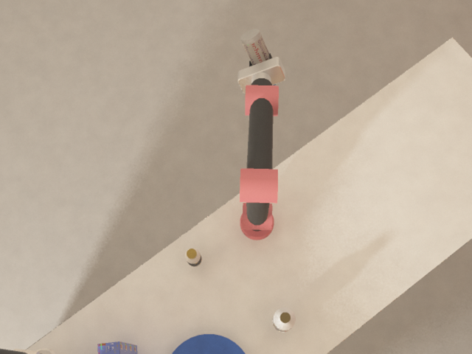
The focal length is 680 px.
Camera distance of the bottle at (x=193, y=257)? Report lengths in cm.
200 cm
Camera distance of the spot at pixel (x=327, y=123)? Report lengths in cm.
296 cm
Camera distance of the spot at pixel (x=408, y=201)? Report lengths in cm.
215 cm
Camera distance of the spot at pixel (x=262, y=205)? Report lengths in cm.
170 cm
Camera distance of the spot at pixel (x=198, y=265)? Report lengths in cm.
209 cm
